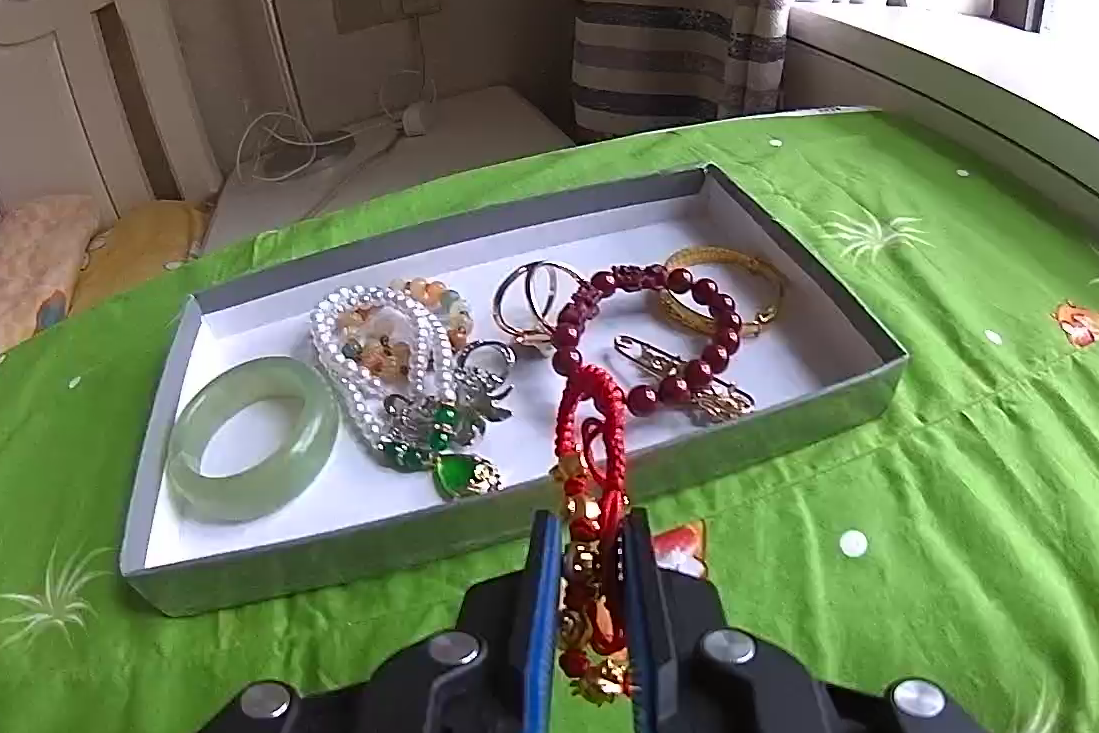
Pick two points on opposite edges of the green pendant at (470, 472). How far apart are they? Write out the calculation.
True span ≈ 2.3 cm
Edge pixels: (434, 478), (496, 468)
Apparent span = sqrt((496 - 434)^2 + (478 - 468)^2) = 63 px
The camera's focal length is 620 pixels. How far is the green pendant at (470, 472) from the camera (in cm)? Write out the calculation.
Depth = focal length * true span / apparent span = 620 * 2.3 / 63 = 22.6 cm
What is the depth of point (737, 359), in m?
0.252
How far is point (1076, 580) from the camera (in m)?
0.162
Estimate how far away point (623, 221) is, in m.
0.324
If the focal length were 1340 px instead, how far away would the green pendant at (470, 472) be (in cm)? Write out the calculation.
Depth = focal length * true span / apparent span = 1340 * 2.3 / 63 = 48.9 cm
